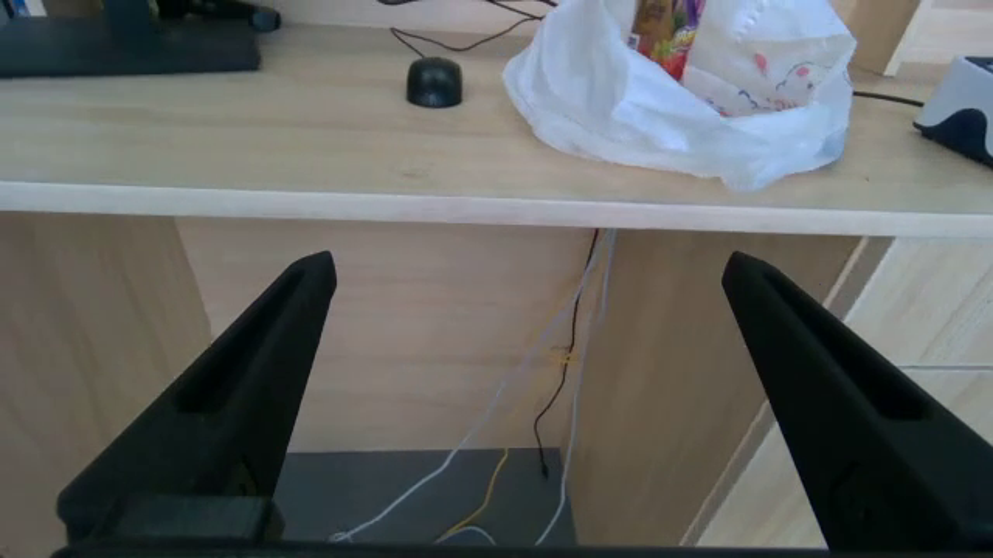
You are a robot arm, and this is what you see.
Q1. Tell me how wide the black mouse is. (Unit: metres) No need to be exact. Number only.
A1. 0.05

